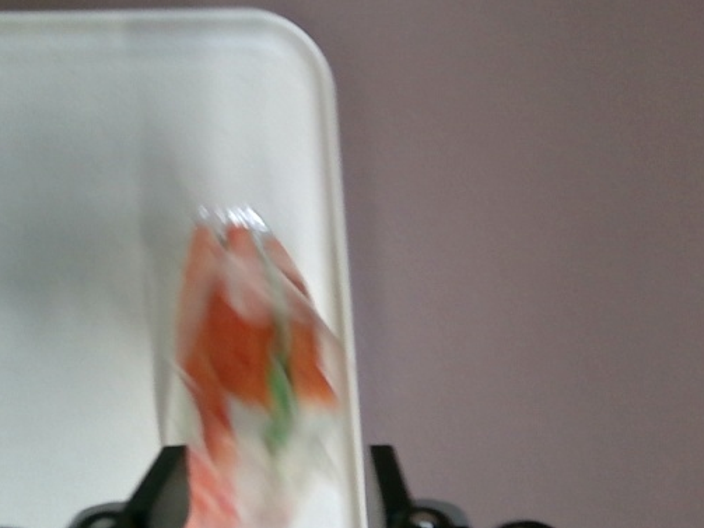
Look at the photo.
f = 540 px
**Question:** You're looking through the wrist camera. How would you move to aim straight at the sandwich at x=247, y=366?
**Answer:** 1.4 centimeters left and 1.9 centimeters up, then it's aligned.

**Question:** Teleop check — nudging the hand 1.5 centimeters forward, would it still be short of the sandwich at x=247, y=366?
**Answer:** Yes.

